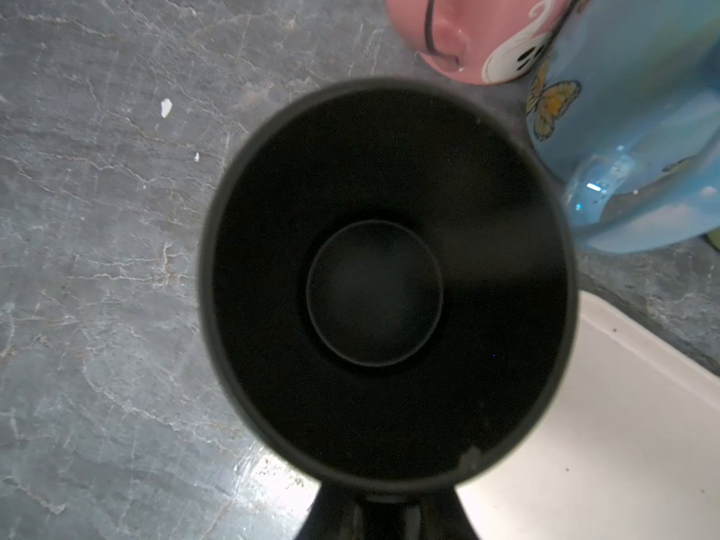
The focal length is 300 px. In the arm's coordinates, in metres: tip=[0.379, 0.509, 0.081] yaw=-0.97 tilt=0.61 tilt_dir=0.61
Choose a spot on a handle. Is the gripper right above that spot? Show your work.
Handle: at (347, 516)
Where the gripper would land: (386, 443)
Offset right in the picture ≈ -0.008 m
Offset up in the picture ≈ -0.001 m
Picture right, in the arm's axes = (cos(yaw), sin(yaw)) = (cos(-0.97), sin(-0.97)) = (0.565, -0.825)
Picture up, in the arm's axes = (-sin(yaw), cos(yaw)) = (0.825, 0.565)
Move = offset right × picture right + offset up × picture up = -0.008 × (0.565, -0.825) + (-0.001) × (0.825, 0.565) = (-0.005, 0.006) m
Target = tip + move = (0.379, 0.509) + (-0.005, 0.006) = (0.374, 0.515) m
Distance to move = √((-0.005)² + 0.006²) = 0.008 m
Lined up (within 0.02 m)? 0.008 < 0.02, so yes
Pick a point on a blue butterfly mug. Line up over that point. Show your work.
Blue butterfly mug: at (683, 104)
Where the gripper would land: (386, 443)
Offset right in the picture ≈ 0.089 m
Offset up in the picture ≈ 0.096 m
Picture right, in the arm's axes = (cos(yaw), sin(yaw)) = (cos(-0.97), sin(-0.97)) = (0.565, -0.825)
Picture up, in the arm's axes = (-sin(yaw), cos(yaw)) = (0.825, 0.565)
Move = offset right × picture right + offset up × picture up = 0.089 × (0.565, -0.825) + 0.096 × (0.825, 0.565) = (0.129, -0.019) m
Target = tip + move = (0.379, 0.509) + (0.129, -0.019) = (0.508, 0.490) m
Distance to move = √(0.129² + (-0.019)²) = 0.130 m
Lined up before moving (within 0.02 m)? 0.130 ≥ 0.02, so no
